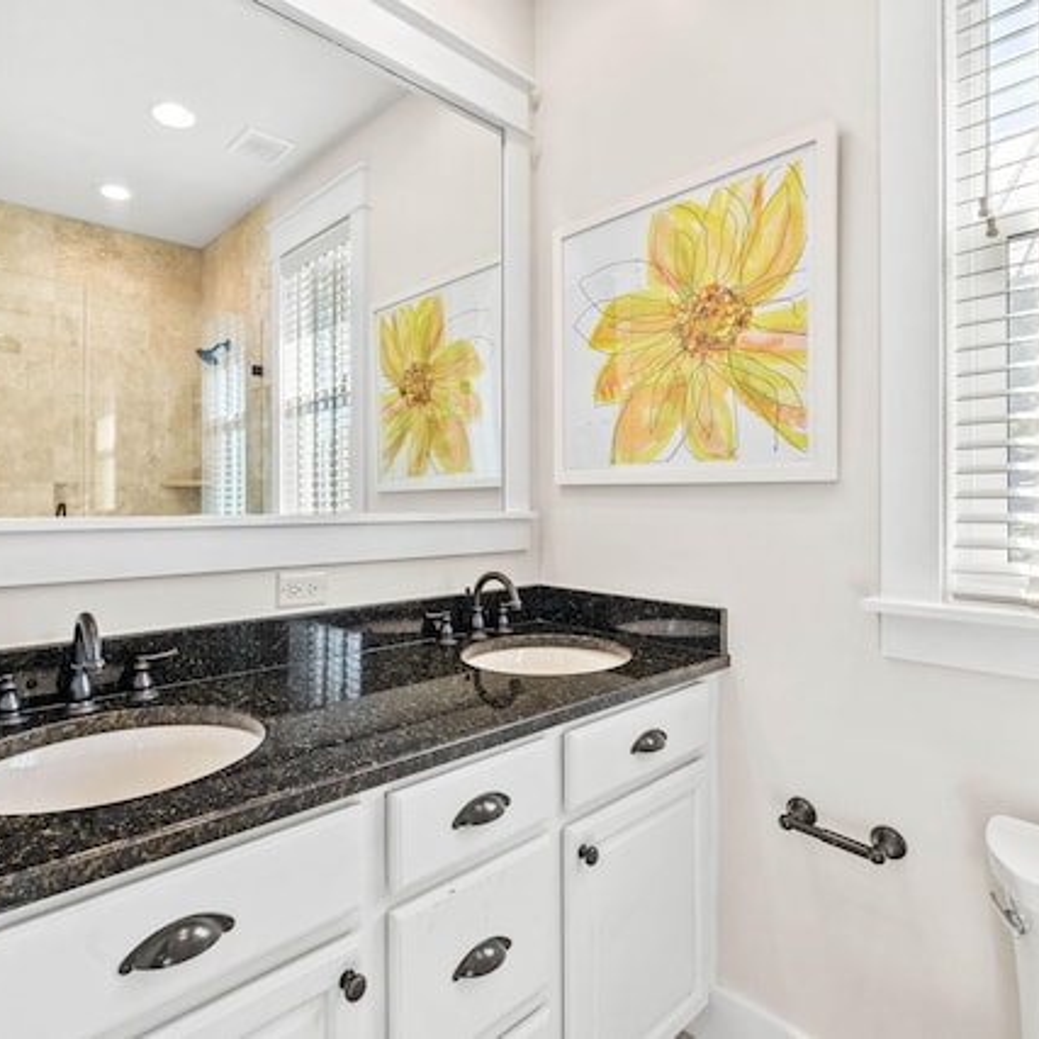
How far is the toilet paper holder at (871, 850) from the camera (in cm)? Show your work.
Edges: (784, 807), (906, 854)
Real size ≈ 25.2 cm
Apparent size = sqrt((906 - 784)^2 + (854 - 807)^2) = 131 px
Focal length ≈ 710 px
Depth = focal length * real size / apparent size = 710 * 25.2 / 131 = 136.6 cm
